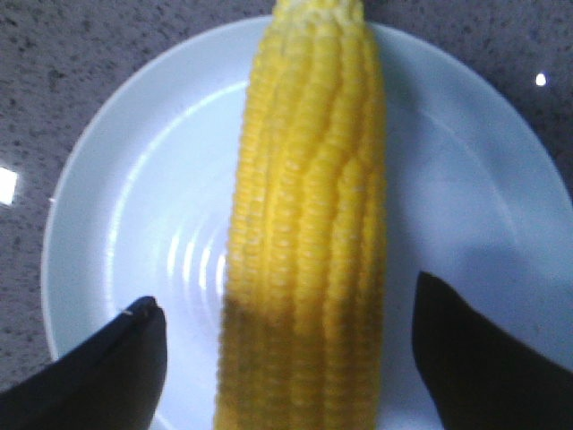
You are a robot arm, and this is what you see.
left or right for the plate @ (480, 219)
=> Right
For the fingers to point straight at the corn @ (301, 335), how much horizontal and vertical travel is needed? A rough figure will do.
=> 2mm to the right, 2mm down
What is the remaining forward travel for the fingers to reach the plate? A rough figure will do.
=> About 39mm
